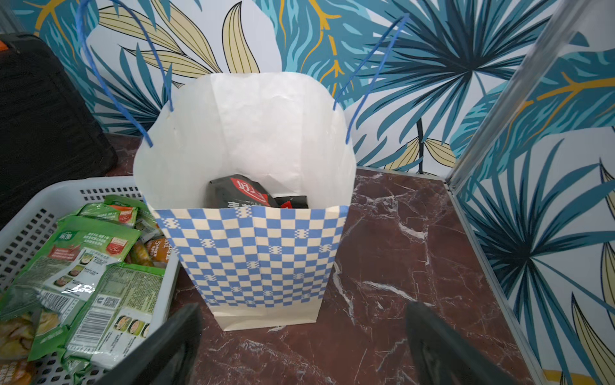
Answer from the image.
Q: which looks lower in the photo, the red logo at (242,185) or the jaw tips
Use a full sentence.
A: In the photo, the jaw tips appear lower than the red logo at (242,185).
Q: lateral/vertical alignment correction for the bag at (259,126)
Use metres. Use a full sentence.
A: Aiming the tool tip at the bag at (259,126) without moving forward requires 0.084 m left and 0.005 m up.
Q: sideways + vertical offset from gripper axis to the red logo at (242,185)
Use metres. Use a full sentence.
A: The sideways and vertical offset from the gripper's axis to the red logo at (242,185) is 0.122 m left and 0.097 m down.
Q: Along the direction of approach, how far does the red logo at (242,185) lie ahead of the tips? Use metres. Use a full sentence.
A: The fingertips would draw level with the red logo at (242,185) after a forward move of 0.324 m.
